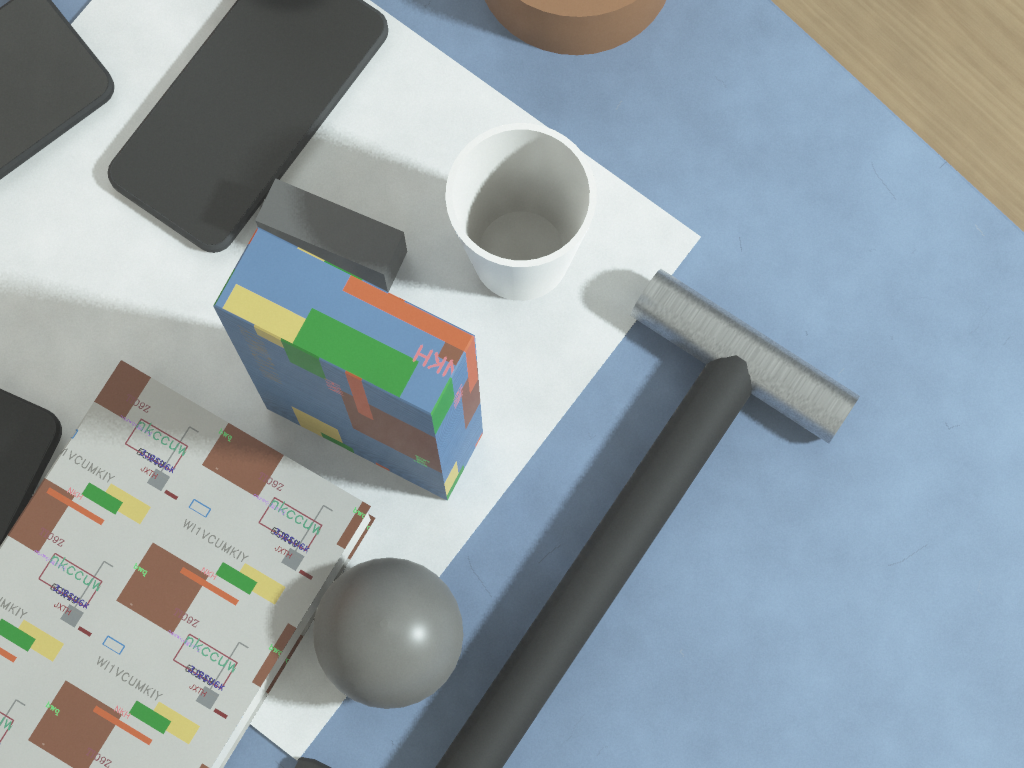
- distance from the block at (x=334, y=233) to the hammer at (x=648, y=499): 0.19 m
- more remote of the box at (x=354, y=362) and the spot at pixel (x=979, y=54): The spot at pixel (x=979, y=54)
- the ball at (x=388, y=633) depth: 0.93 m
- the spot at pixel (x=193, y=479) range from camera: 0.98 m
